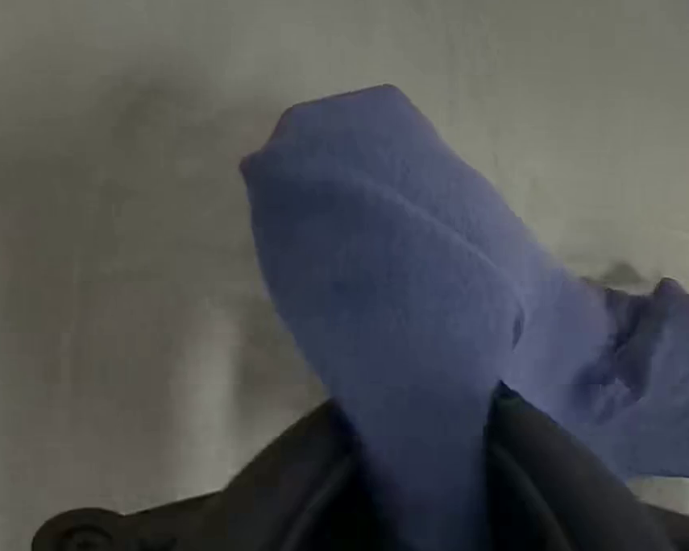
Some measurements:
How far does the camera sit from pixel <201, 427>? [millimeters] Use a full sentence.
The range from the camera to pixel <201, 427> is 177 mm.
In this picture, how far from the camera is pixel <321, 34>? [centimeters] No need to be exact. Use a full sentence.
Pixel <321, 34> appears at a camera distance of 23 cm.
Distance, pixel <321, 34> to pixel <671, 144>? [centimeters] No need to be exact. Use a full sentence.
The Euclidean distance from pixel <321, 34> to pixel <671, 144> measures 41 cm.
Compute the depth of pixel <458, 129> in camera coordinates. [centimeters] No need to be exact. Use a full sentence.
The depth of pixel <458, 129> is 26 cm.
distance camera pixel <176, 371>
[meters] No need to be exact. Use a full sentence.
Pixel <176, 371> is at a depth of 0.18 m.
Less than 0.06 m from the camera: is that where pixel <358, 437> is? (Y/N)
N
